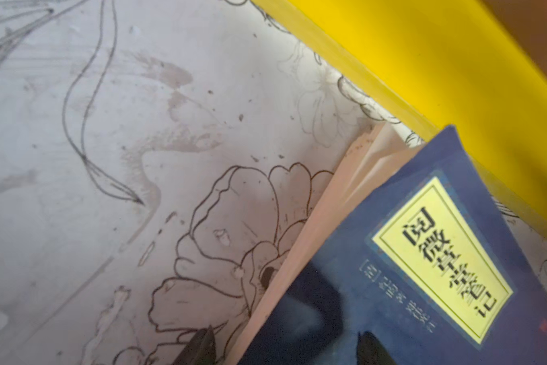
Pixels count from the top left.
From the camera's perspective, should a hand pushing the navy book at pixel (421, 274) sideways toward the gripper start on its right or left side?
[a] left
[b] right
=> [b] right
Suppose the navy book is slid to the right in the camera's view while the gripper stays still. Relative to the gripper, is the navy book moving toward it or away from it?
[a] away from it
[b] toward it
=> [a] away from it
